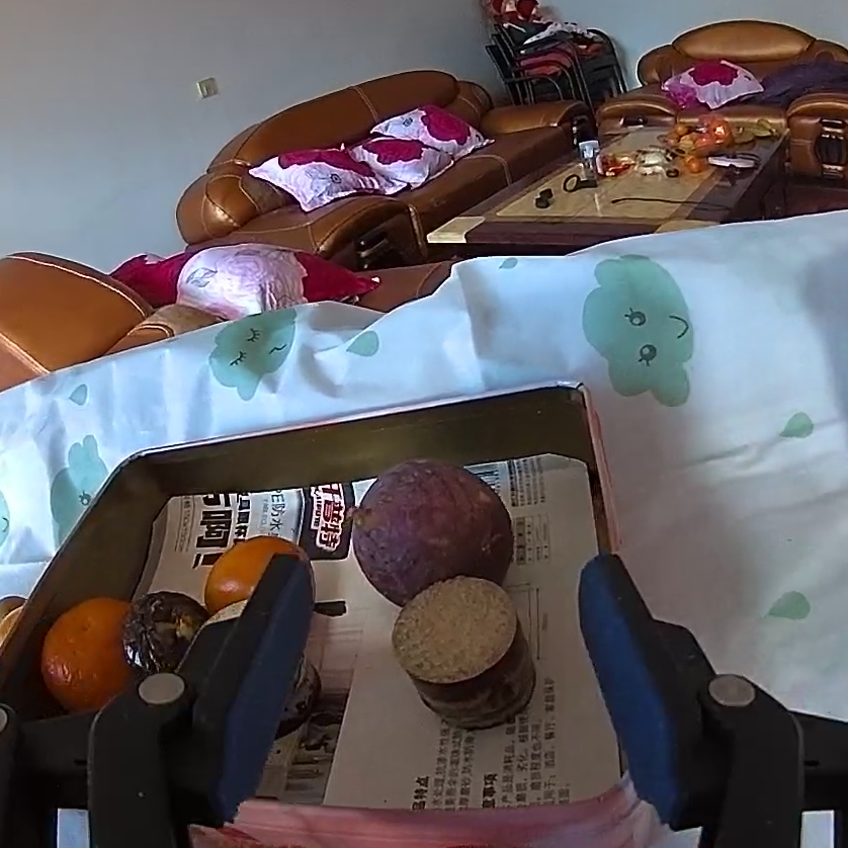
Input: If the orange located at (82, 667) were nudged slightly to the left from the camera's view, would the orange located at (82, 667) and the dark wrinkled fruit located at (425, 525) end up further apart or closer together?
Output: further apart
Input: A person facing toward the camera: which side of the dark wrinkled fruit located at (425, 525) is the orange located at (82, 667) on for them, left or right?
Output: right
